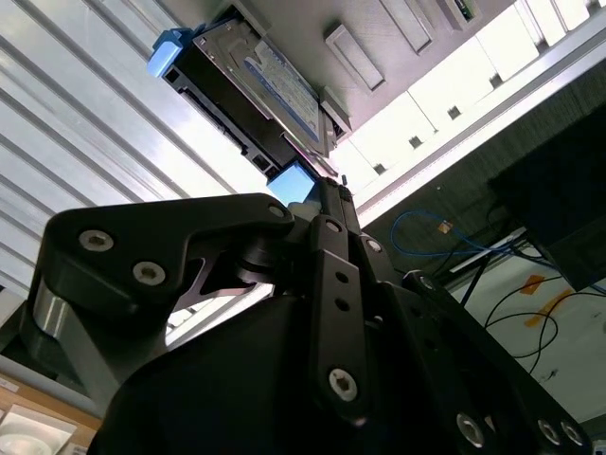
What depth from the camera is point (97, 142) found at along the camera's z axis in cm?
34.0

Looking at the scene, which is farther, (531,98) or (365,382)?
(531,98)

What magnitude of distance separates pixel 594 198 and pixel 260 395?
1192 millimetres

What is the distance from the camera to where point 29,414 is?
674 millimetres

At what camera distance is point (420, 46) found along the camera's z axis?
28.1 centimetres

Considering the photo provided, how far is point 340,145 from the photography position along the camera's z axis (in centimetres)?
33.9

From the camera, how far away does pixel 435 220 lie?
1.339 meters

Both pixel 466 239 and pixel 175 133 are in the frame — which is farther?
pixel 466 239

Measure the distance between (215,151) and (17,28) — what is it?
175 mm

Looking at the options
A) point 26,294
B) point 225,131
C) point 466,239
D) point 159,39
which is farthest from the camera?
point 466,239

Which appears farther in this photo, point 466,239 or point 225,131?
point 466,239

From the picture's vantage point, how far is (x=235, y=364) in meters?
0.068

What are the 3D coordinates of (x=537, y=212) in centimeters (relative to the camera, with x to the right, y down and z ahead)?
(68.2, -3.7, 107.8)

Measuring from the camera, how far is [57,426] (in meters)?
0.696

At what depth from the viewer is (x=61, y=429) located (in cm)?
70.1

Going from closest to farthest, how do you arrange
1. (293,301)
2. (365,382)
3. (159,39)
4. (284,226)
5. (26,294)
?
(365,382), (293,301), (284,226), (159,39), (26,294)

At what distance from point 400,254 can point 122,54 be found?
1.263 m

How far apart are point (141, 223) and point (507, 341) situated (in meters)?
1.748

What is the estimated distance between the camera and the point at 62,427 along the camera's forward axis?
0.701m

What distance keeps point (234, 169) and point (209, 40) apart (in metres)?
0.190

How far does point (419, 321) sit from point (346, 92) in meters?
0.253

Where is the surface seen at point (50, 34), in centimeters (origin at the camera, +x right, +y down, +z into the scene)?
(-19.9, -15.1, 29.3)

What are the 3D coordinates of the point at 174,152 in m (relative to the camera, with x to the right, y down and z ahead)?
(-0.118, -0.068, 0.345)
